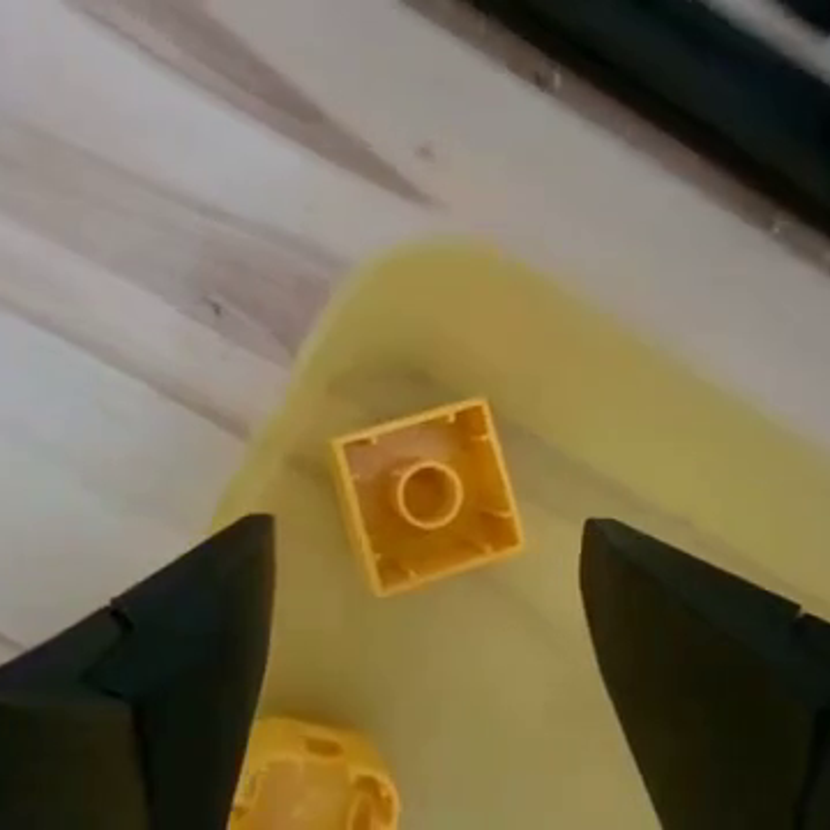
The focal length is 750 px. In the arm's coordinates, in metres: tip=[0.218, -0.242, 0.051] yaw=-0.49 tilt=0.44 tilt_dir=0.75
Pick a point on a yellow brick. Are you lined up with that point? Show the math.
Yellow brick: pixel (425, 499)
Going straight down, the gripper lands at: (378, 523)
Error right in the image ≈ 0.009 m
Error up in the image ≈ 0.005 m
Image right, in the arm's axes = (cos(yaw), sin(yaw)) = (cos(-0.49), sin(-0.49)) = (0.882, -0.471)
Image up, in the arm's axes = (-sin(yaw), cos(yaw)) = (0.471, 0.882)
Move = error right * image right + error up * image up = 0.009 * (0.882, -0.471) + 0.005 * (0.471, 0.882) = (0.010, 0.000) m
Target = tip + move = (0.218, -0.242) + (0.010, 0.000) = (0.228, -0.242) m
Length of the move = sqrt(0.010^2 + 0.000^2) = 0.010 m
Lined up (within 0.02 m)? 0.010 < 0.02, so yes
